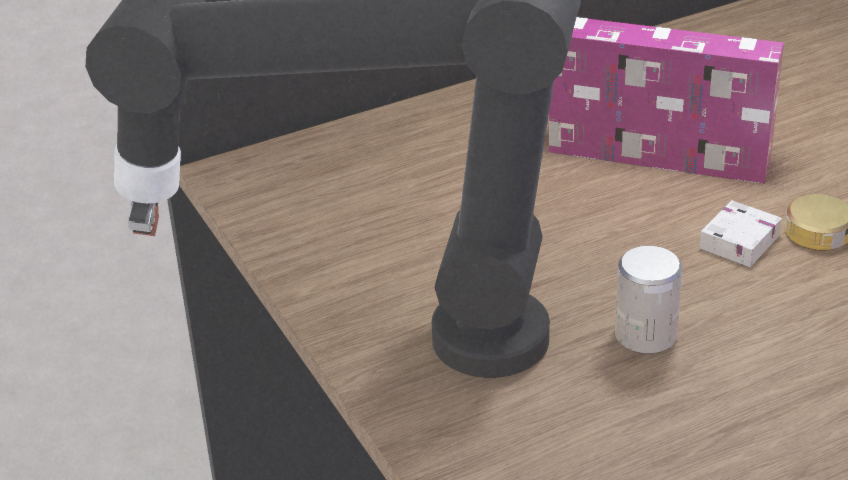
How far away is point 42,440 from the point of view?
3130 mm

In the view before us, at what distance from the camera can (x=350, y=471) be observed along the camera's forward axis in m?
2.724

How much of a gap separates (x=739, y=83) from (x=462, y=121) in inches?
16.84

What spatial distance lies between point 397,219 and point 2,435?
1.404m

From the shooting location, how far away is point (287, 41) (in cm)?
162.6

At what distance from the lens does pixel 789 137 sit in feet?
7.251

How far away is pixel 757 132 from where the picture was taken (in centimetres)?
207.5

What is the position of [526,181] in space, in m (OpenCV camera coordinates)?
(0.111, -0.063, 1.692)

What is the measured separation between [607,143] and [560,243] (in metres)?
0.208

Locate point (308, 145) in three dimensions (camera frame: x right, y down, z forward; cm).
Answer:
(-16.6, -13.6, 223.8)

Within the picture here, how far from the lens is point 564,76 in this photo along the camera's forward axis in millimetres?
2120

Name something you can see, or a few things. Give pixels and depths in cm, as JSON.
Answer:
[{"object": "can", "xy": [817, 222], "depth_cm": 198.4}]

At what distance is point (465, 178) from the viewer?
1718mm

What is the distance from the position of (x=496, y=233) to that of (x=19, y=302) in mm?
2034

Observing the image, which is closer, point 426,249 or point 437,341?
point 437,341

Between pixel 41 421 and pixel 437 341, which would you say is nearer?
pixel 437 341

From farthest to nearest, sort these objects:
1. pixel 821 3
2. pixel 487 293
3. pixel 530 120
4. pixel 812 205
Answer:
pixel 821 3 → pixel 812 205 → pixel 487 293 → pixel 530 120

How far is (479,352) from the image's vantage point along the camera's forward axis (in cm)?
180.2
